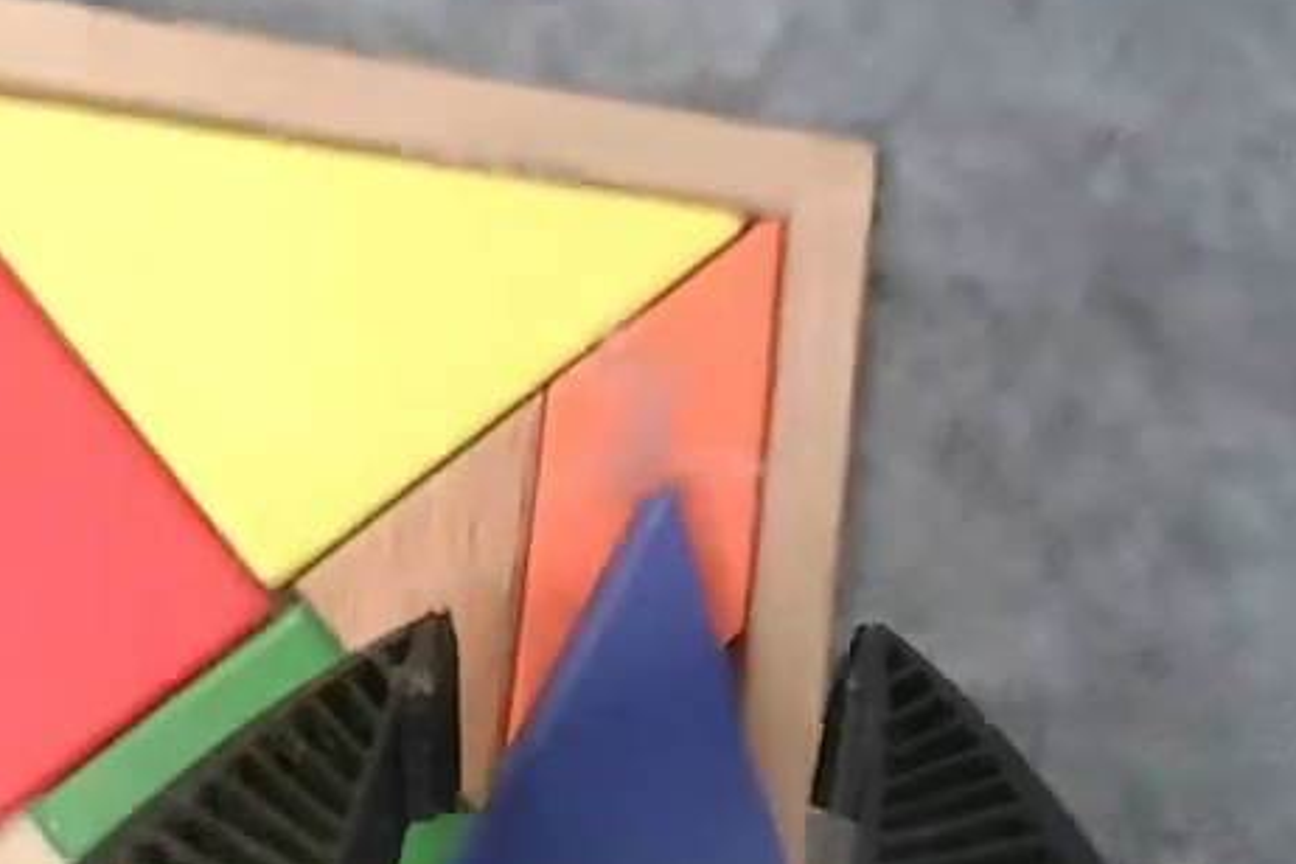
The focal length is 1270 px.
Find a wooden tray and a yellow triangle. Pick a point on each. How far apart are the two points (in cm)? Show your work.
Wooden tray: pixel (340, 60), depth: about 15.0 cm
Yellow triangle: pixel (312, 318), depth: about 14.7 cm
Offset in the image plane: about 3.1 cm
Depth offset = 15.0 - 14.7 = 0.3 cm
Total distance = sqrt(offset in the image plane^2 + depth offset^2) = sqrt(3.1^2 + 0.3^2) = 3.1 cm
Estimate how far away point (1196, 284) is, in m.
0.166
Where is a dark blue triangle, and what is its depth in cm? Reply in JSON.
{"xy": [607, 820], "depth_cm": 13.8}
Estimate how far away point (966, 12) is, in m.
0.166
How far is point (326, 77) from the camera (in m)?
0.150
